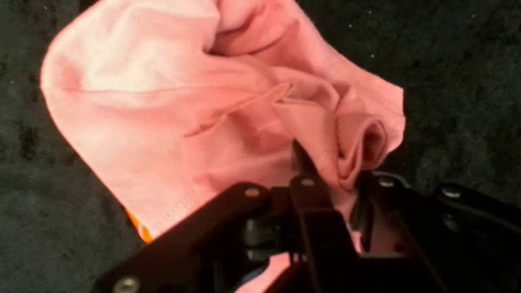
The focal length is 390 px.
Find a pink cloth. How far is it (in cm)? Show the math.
Location: (195, 75)
Opposite edges: (126, 207), (302, 12)
Apparent span = √((302 − 126)² + (207 − 12)²) = 263 px
Physical span ≈ 11.6 cm
Distance = focal length × physical span / apparent span = 390 × 11.6 / 263 = 17.2 cm
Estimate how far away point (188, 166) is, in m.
0.158
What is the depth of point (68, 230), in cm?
21.2
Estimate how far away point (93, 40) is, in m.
0.162
